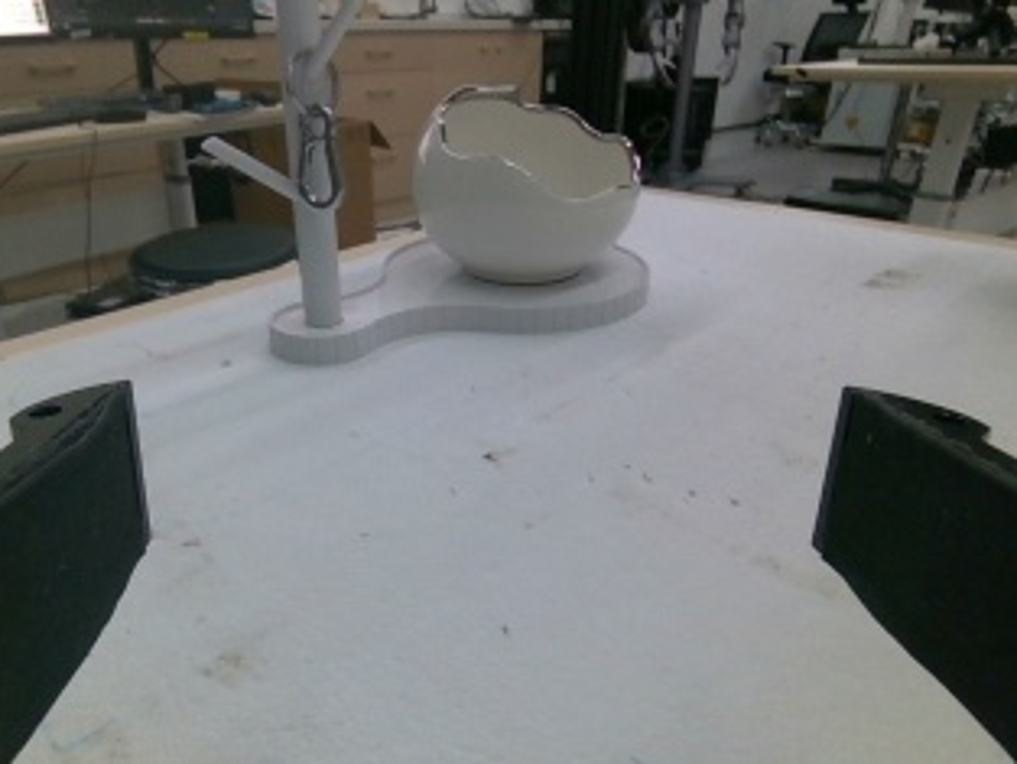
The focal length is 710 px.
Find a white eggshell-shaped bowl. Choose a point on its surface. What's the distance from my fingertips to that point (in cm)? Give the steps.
Where the fingertips would meet: pixel (469, 420), depth: about 11.4 cm
White eggshell-shaped bowl: pixel (527, 183), depth: about 36.9 cm
Forward = object depth - fingertip depth = 36.9 - 11.4 = 25.5 cm
Right of the fingertips: about 5.2 cm
Down from the fingertips: about -10.7 cm
Straight-line distance = sqrt(forward^2 + right^2 + down^2) = sqrt(25.5^2 + 5.2^2 + (-10.7)^2) = 28.1 cm
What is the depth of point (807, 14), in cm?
449.1
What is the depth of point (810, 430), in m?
0.29
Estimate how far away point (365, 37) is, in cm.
260.8
